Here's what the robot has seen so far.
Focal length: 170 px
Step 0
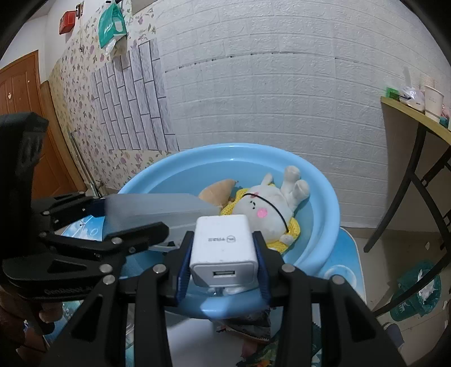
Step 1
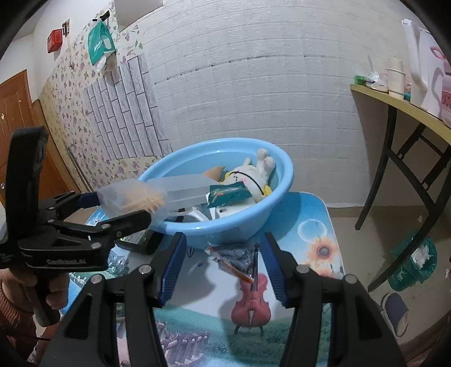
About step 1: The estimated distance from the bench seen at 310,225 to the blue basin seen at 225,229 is 16.5 cm.
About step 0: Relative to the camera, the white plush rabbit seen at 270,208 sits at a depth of 19.1 cm.
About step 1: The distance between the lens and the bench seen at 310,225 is 25.1 cm.
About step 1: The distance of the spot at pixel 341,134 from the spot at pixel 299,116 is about 21.0 cm.
